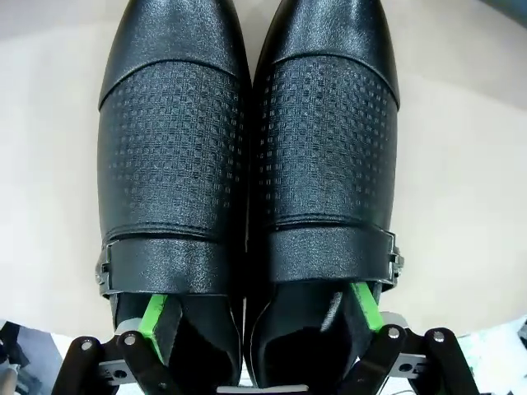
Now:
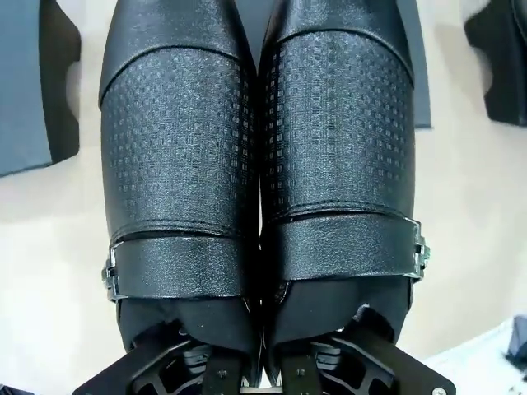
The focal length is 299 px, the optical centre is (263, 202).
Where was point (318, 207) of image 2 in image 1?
moved
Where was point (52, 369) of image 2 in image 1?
[23, 289]
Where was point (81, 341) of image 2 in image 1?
[76, 253]
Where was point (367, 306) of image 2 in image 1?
moved
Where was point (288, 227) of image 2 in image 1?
moved
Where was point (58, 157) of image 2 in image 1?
out of view
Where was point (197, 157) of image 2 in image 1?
moved
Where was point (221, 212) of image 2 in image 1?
moved
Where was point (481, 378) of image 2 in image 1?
[498, 356]
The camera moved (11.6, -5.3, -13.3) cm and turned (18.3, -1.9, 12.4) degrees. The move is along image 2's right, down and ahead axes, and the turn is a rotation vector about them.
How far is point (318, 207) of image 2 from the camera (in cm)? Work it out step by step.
In image 1: it moved, so can't triangulate
Depth by eye: about 9.6 cm
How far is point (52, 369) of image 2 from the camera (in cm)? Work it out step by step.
In image 1: (23, 289)
Lens distortion: too large to triangulate
Depth by eye: about 30.5 cm
